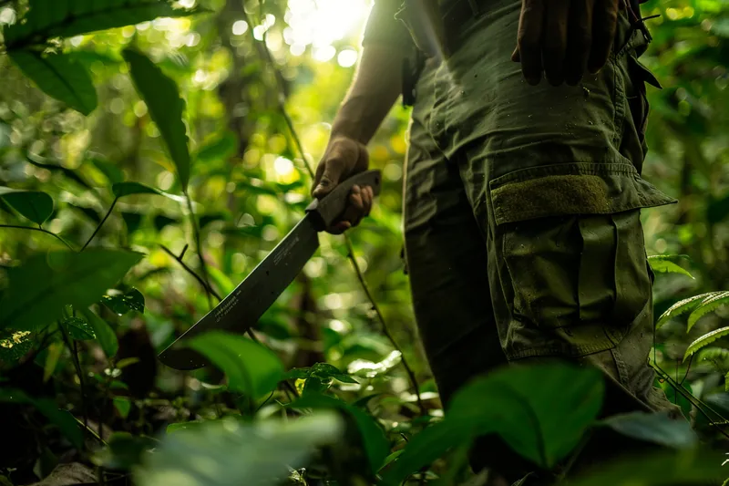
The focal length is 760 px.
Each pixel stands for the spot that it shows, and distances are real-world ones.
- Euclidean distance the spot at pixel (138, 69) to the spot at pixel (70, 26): 15.2 cm.
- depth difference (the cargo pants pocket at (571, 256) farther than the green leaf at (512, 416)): 24.9 cm.
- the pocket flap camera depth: 80.9 cm.
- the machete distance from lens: 100.8 cm.
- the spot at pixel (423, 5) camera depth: 96.7 cm.
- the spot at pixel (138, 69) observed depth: 72.0 cm.
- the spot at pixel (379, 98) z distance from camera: 122.2 cm.
